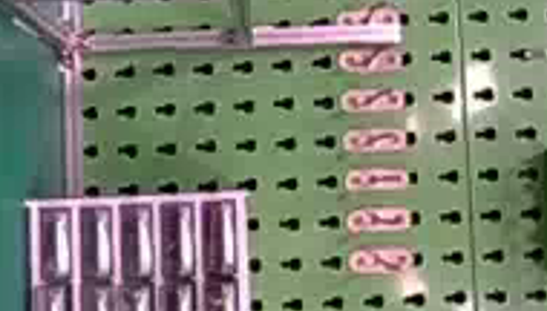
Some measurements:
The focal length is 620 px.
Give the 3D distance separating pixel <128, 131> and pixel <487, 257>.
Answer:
It's about 47.6 cm.
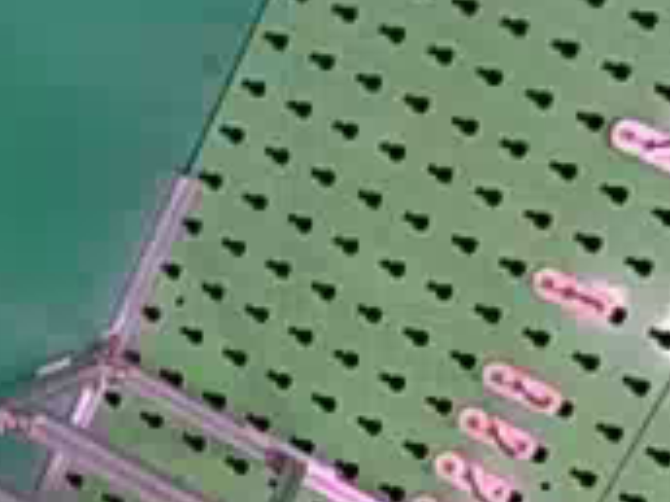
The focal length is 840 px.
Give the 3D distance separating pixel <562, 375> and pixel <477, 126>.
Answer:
It's about 25.0 cm.
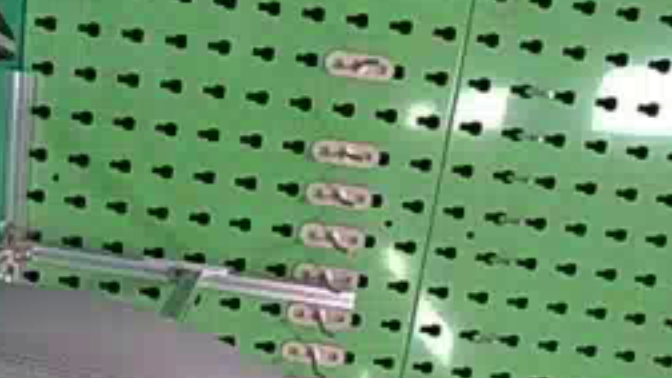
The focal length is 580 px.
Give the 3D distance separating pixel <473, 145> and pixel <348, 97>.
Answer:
It's about 15.7 cm.
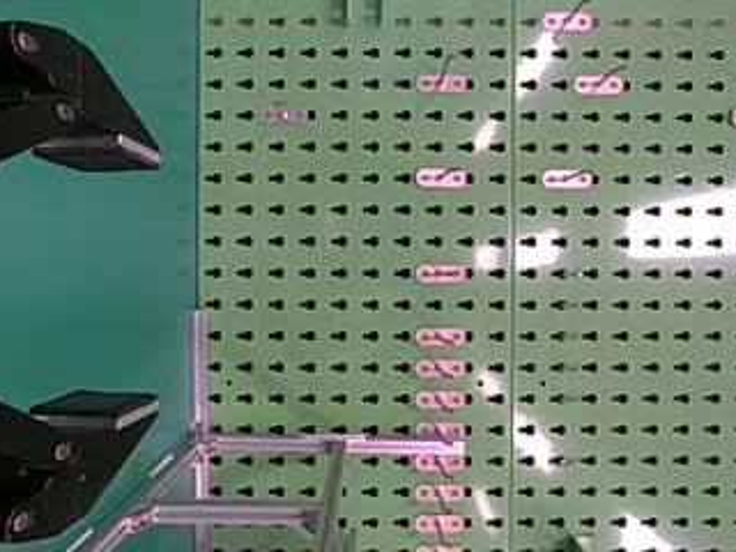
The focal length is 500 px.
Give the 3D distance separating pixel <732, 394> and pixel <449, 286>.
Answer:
It's about 48.7 cm.
